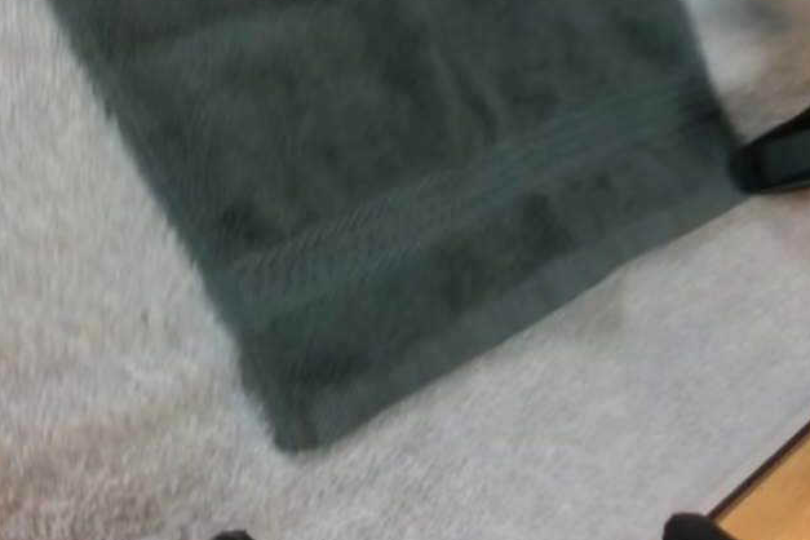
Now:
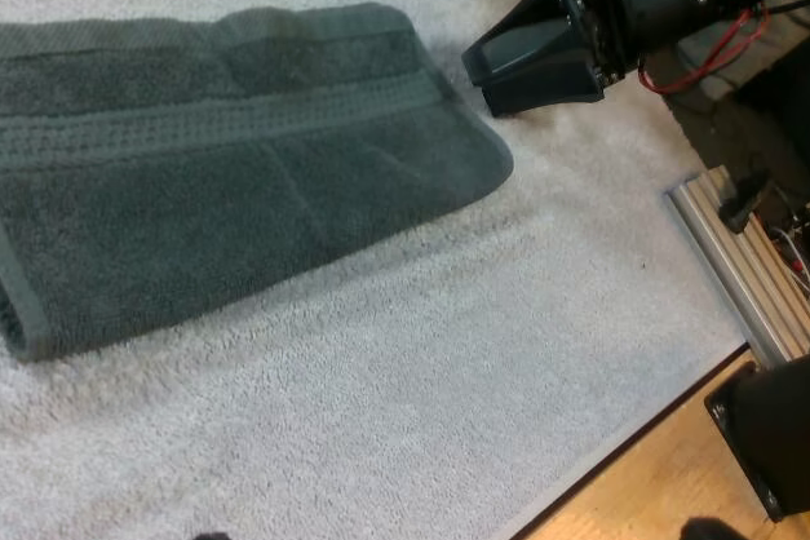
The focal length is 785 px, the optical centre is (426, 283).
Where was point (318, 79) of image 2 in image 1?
out of view
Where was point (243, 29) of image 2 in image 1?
out of view
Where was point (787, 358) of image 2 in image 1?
out of view
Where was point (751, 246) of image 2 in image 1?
out of view
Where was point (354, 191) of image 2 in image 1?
[562, 99]
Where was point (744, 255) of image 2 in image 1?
out of view
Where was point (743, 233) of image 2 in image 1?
out of view
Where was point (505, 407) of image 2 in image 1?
[713, 361]
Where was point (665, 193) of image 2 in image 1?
out of view
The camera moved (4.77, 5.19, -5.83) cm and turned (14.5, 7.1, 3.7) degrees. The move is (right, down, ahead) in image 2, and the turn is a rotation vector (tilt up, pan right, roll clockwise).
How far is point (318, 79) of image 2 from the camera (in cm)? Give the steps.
Match in image 1: out of view, so can't triangulate
Estimated depth ≈ 39.4 cm
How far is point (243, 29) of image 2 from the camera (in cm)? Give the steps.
Match in image 1: out of view, so can't triangulate
Estimated depth ≈ 37.0 cm
